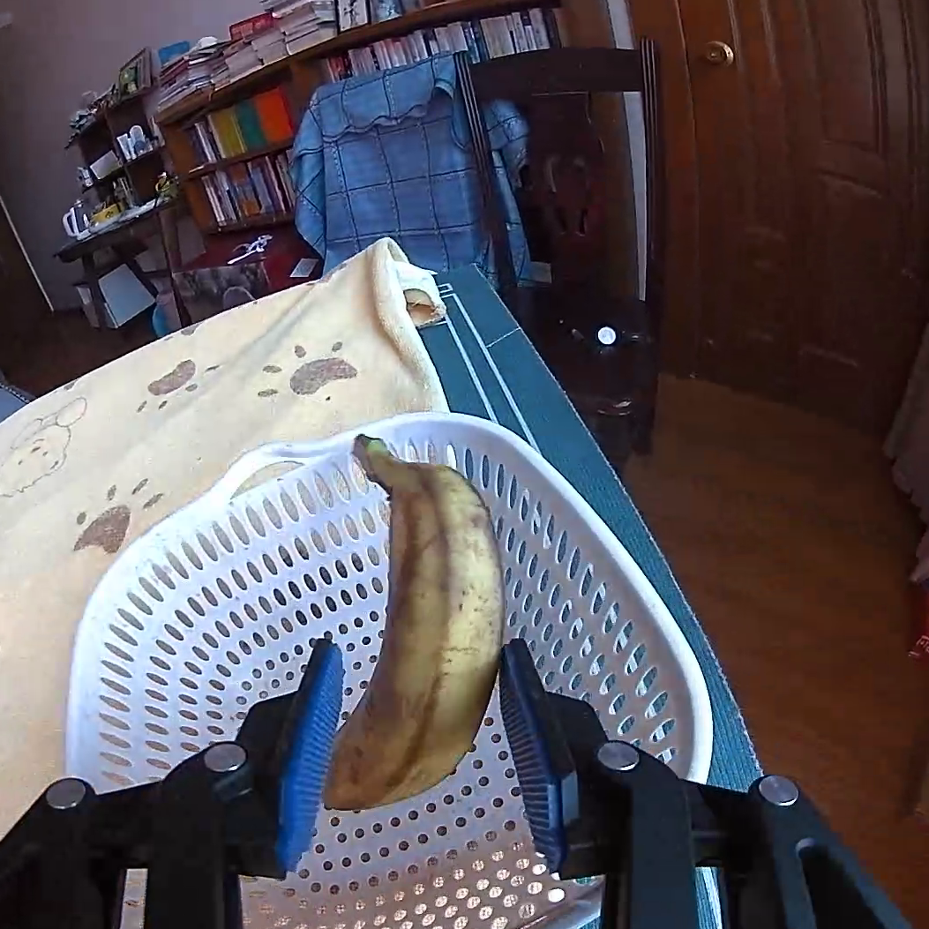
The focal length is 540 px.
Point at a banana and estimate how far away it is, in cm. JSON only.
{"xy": [414, 723], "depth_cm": 10.4}
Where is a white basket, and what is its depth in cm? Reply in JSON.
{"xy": [203, 620], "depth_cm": 18.9}
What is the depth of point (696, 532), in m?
1.047
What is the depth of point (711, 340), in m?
1.280
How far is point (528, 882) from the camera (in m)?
0.112
